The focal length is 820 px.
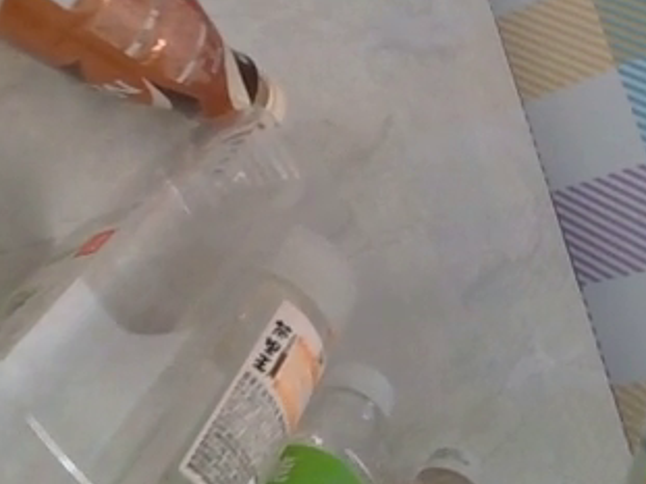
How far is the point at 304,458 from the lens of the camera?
0.984 ft

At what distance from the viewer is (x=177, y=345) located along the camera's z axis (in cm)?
26.7

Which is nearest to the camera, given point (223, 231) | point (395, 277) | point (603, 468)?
point (223, 231)

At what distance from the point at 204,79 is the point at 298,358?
4.67 inches

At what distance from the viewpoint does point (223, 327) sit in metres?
0.28

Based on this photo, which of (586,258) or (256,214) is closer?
(256,214)

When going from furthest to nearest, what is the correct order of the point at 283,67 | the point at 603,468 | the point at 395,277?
the point at 603,468 → the point at 395,277 → the point at 283,67

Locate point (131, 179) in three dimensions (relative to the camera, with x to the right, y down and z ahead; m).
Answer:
(-0.080, -0.026, 0.336)

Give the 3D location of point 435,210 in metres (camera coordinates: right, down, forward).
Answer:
(0.072, -0.021, 0.544)

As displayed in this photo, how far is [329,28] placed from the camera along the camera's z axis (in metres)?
0.50

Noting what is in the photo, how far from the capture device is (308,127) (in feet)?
1.49

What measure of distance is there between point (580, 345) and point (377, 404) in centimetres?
36.6

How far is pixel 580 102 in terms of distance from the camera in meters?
0.75

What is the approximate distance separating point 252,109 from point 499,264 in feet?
0.96

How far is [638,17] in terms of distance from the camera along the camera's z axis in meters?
0.72

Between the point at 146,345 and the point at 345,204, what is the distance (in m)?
0.22

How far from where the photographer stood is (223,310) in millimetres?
283

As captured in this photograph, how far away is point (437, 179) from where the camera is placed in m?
0.56

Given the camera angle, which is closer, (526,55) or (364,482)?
(364,482)

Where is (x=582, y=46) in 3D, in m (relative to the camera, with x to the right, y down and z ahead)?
(0.232, -0.176, 0.745)

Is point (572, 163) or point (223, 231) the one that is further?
point (572, 163)

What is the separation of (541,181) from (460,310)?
223 millimetres

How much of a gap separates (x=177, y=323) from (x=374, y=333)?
0.19 metres
